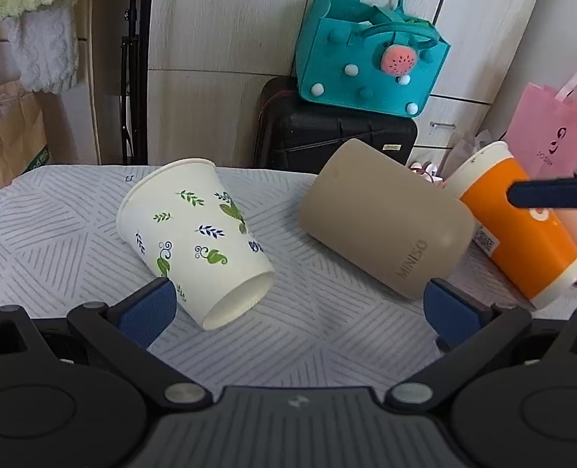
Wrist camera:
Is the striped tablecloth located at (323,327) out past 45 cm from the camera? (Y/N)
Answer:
N.
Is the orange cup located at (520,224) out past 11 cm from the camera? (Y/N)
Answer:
Y.
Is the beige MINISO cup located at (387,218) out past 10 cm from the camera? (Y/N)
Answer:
Y.
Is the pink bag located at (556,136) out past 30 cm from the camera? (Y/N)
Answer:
Y.
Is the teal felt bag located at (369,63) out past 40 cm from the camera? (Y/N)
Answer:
Y.
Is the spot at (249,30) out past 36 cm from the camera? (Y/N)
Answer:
Y.
